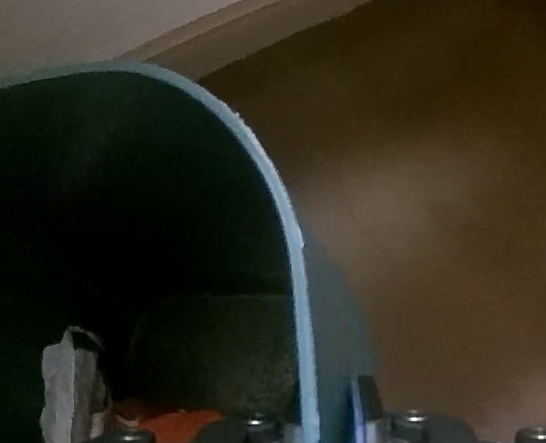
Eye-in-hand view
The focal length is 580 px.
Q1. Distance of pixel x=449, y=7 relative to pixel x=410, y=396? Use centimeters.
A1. 34.9 centimeters

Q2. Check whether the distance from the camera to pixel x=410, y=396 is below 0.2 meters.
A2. No

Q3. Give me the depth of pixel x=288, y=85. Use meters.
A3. 0.464 meters

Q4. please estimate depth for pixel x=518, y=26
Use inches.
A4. 19.5 inches

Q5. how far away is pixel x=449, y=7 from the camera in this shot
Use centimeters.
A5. 49.2 centimeters

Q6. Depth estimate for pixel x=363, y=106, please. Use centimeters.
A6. 45.9 centimeters

